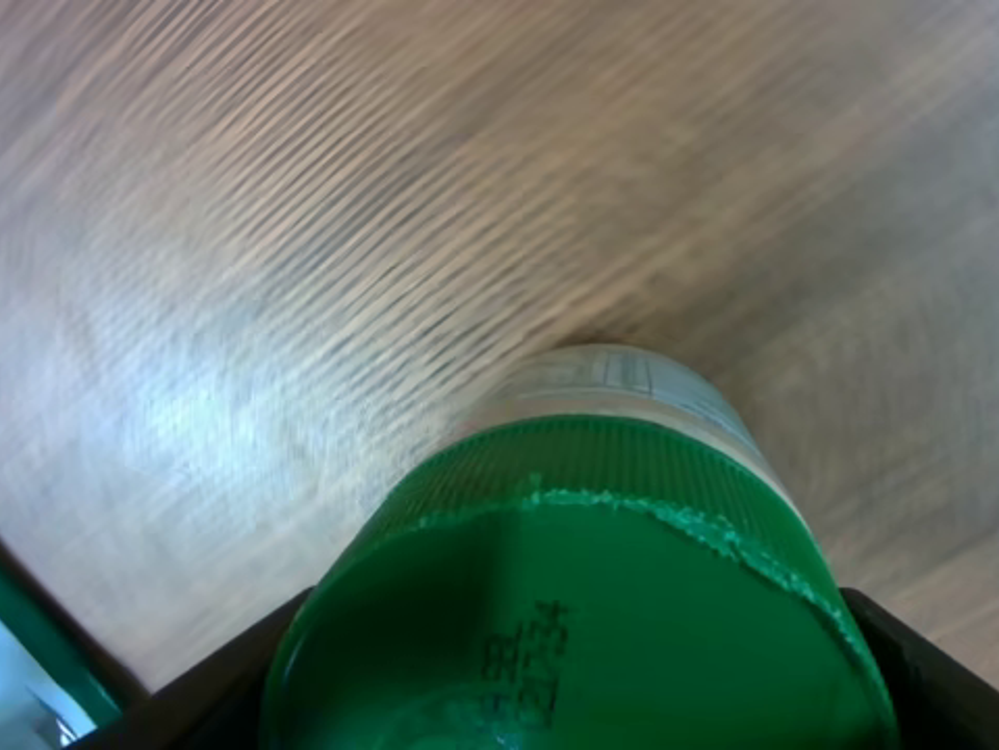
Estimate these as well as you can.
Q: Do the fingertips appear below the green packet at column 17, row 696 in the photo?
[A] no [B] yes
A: A
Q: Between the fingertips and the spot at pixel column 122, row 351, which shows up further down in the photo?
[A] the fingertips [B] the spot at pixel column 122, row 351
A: A
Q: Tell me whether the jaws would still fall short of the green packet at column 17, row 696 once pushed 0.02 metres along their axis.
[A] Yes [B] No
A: A
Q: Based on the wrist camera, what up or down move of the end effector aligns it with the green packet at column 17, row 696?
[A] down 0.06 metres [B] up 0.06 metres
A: A
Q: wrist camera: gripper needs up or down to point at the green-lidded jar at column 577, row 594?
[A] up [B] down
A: A
